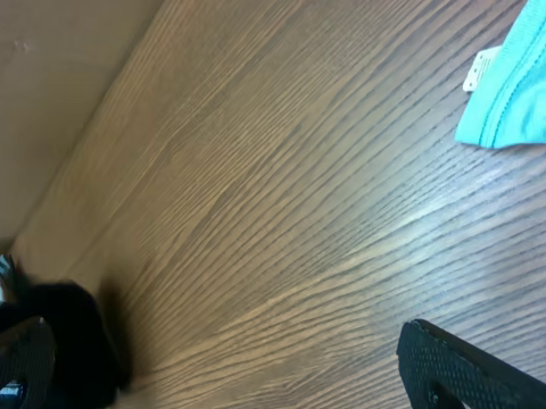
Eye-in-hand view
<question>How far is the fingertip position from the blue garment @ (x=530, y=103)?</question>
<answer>My estimate: 21.7 cm.</answer>
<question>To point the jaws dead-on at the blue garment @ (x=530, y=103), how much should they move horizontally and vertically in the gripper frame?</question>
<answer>Move the gripper 16.6 cm right and 3.7 cm up.</answer>
